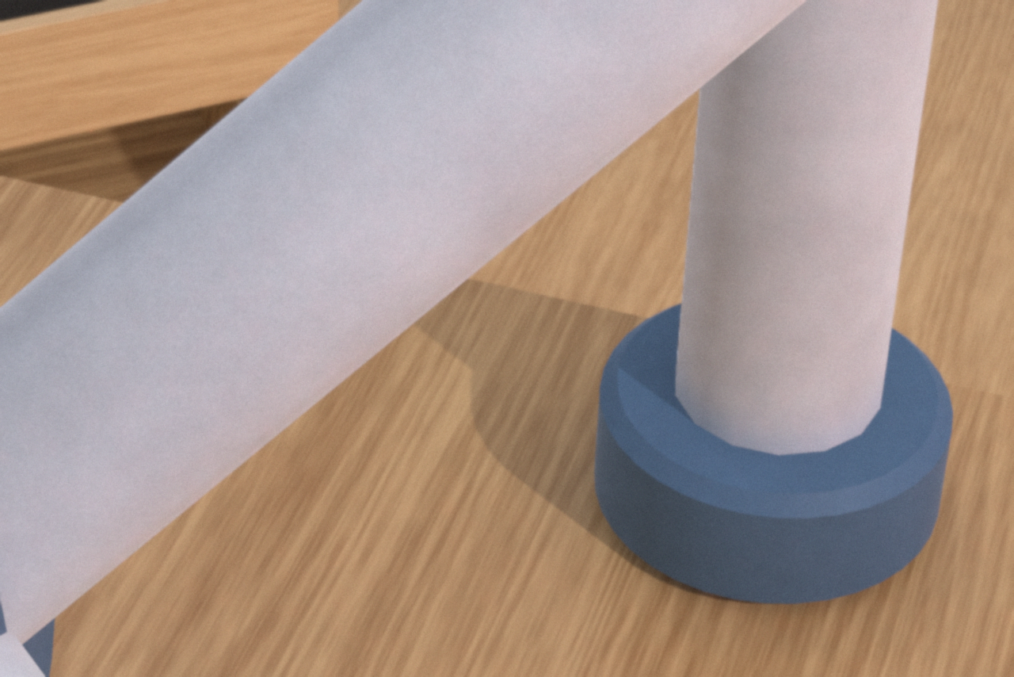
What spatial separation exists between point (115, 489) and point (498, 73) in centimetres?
10.1

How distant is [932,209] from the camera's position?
223.3cm

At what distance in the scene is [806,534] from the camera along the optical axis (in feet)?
2.27

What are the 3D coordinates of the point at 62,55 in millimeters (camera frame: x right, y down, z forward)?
(-242, -154, 1630)

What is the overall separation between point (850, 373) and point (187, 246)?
218mm

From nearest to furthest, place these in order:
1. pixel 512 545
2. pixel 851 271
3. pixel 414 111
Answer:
pixel 414 111
pixel 851 271
pixel 512 545

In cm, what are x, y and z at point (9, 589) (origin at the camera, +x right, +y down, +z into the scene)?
(-8.9, 4.5, 53.4)

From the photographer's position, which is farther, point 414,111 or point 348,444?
point 348,444

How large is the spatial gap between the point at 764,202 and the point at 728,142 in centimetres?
1.6

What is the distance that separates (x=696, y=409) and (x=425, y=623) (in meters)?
0.08

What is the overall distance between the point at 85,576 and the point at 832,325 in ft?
0.68

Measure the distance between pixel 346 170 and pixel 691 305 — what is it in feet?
0.64

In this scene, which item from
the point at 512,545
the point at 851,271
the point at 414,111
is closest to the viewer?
the point at 414,111

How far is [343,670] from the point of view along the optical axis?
0.69 meters

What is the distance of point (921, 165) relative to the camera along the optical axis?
2.28 m

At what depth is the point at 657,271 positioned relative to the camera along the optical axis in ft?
7.10

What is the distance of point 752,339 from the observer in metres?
0.68

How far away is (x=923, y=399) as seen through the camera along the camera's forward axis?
71.7cm

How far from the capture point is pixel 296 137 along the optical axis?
516mm

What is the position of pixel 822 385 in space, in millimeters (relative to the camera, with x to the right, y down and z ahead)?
(72, 11, 688)

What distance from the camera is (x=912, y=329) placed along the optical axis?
6.957 ft

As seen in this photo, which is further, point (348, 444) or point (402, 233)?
point (348, 444)

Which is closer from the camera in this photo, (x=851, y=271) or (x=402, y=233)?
(x=402, y=233)
